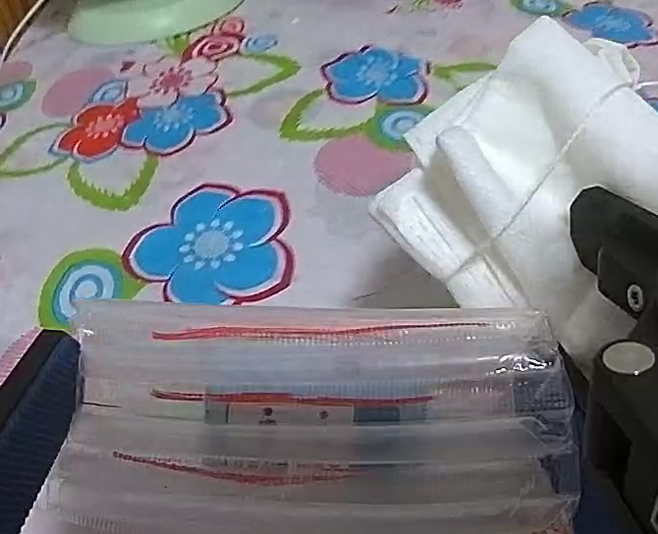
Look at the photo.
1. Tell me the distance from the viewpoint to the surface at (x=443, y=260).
14.2 cm.
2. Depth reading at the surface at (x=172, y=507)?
9.9 cm.
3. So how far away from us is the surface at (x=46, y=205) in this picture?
32.4 cm.
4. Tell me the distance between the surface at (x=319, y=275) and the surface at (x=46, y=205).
17.0 cm.
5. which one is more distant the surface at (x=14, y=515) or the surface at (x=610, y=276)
The surface at (x=610, y=276).
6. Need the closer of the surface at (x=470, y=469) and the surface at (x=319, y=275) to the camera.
The surface at (x=470, y=469).
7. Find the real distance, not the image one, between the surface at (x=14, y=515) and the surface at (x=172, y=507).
2.9 cm.
